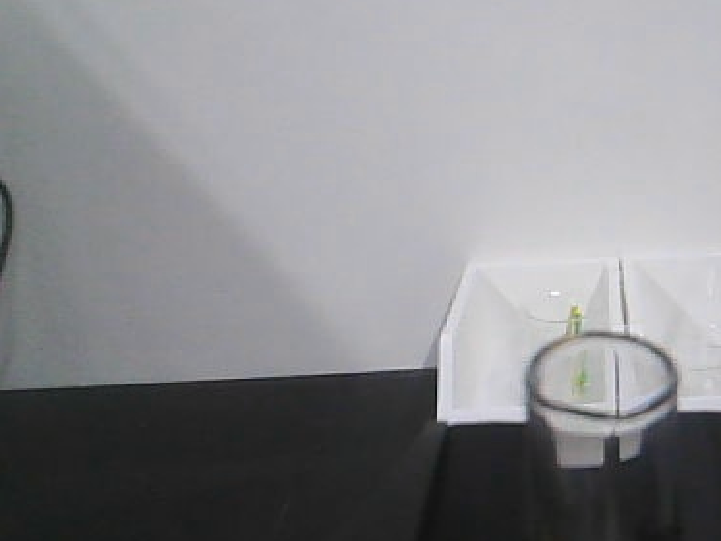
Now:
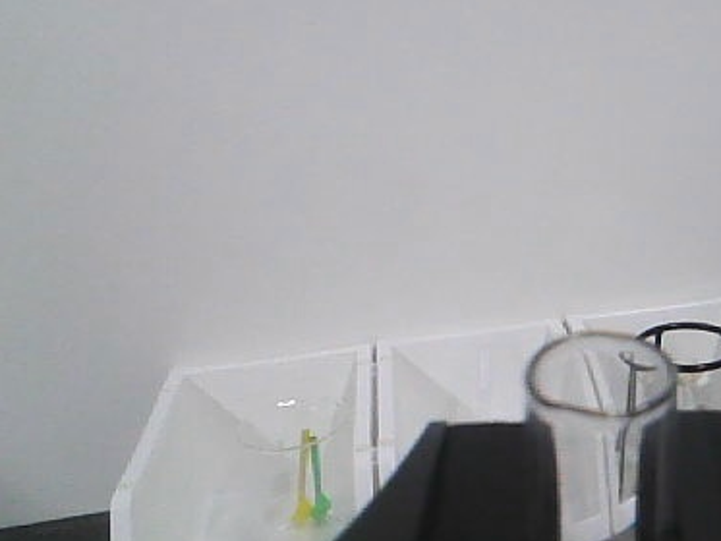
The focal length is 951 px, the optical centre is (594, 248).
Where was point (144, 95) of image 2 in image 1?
[468, 46]
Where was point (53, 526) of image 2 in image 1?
[373, 374]
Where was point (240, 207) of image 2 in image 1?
[529, 137]
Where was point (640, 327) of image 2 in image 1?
out of view
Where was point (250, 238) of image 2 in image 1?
[534, 162]
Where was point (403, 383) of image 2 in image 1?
[642, 288]
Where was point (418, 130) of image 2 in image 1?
[670, 82]
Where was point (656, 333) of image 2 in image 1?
out of view
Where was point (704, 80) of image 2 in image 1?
out of view
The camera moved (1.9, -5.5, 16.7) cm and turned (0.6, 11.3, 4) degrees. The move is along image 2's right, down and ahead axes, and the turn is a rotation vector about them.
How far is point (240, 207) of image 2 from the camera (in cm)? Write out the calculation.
Match in image 1: (529, 137)
Lens distortion: small
With the camera's turn undone = (529, 137) rotated by (-0.6, -11.3, -4) degrees = (328, 155)
Shift in x = 328 - 240 = 88 px
Pixels from centre = 328 - 594 = -266 px
Depth = (focal length * move right - pixels from centre * move ahead) / shift = (951 * 1.9 - (-266) * 16.7) / 88 = (1806.9 - (-4442.2)) / 88 = 6249.1 / 88 = 71.0 cm
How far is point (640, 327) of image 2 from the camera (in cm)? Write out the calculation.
Match in image 1: out of view, so can't triangulate
Depth: about 81.8 cm
